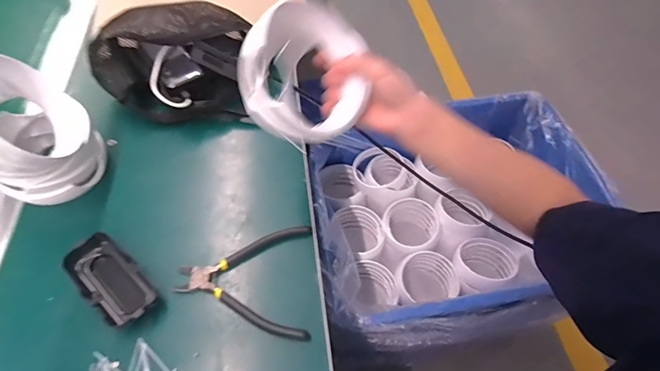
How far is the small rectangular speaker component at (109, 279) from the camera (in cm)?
38.3
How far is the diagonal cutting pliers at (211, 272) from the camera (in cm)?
39.4
